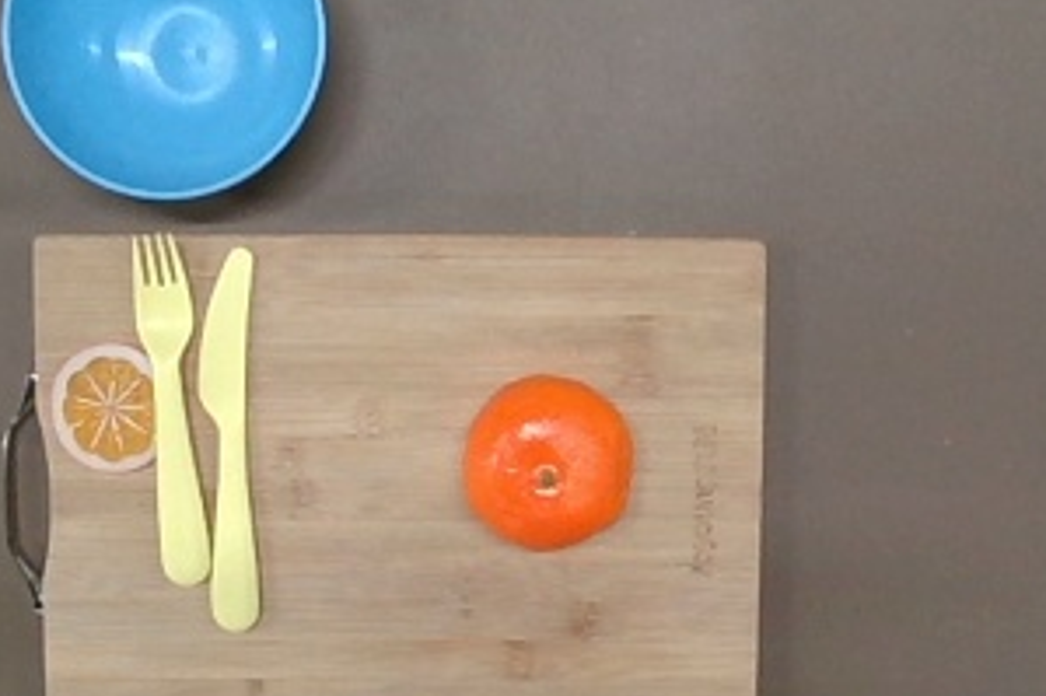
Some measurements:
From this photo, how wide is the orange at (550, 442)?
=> Looks like 7.0 centimetres.
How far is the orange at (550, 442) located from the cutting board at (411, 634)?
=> Straight line: 12.8 centimetres.
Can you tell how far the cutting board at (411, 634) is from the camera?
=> I'd say 61.9 centimetres.
